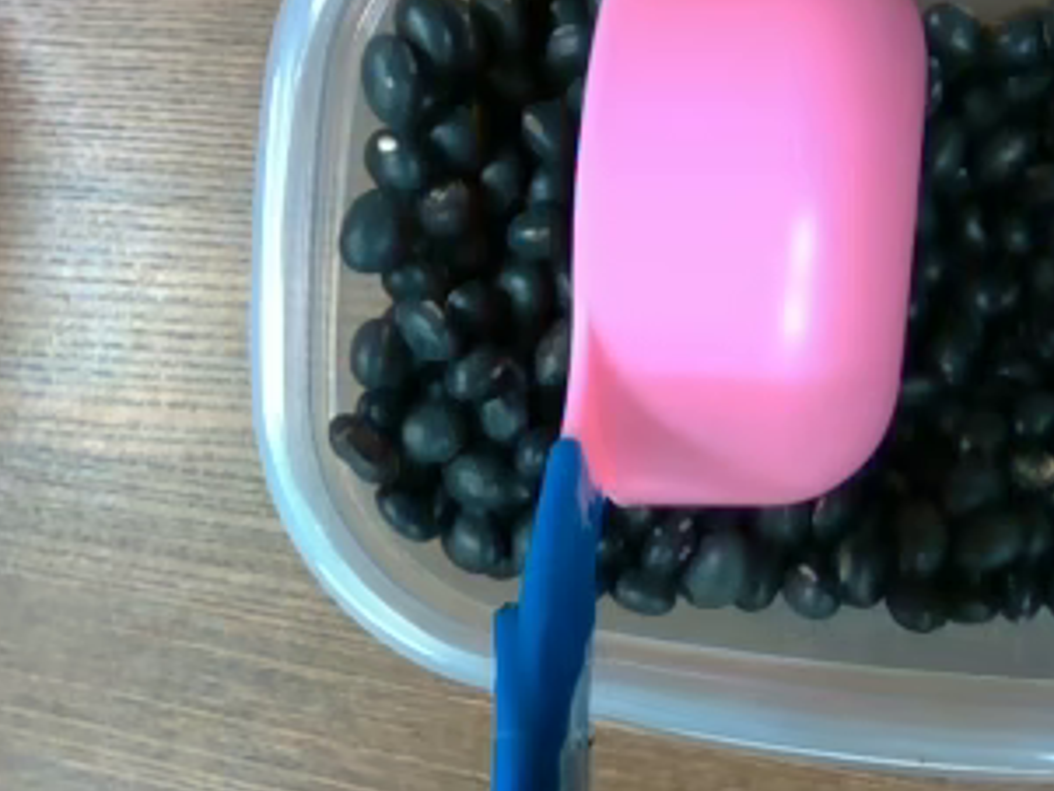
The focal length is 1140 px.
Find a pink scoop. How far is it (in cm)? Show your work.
Pixel: (758, 50)
Opposite edges: (579, 203), (910, 231)
Apparent span = √((910 - 579)² + (231 - 203)²) = 332 px
Real span ≈ 3.8 cm
Depth = focal length × real span / apparent span = 1140 × 3.8 / 332 = 13.0 cm
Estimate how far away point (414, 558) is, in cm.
15.9
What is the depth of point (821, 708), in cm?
14.7
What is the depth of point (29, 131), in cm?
23.4
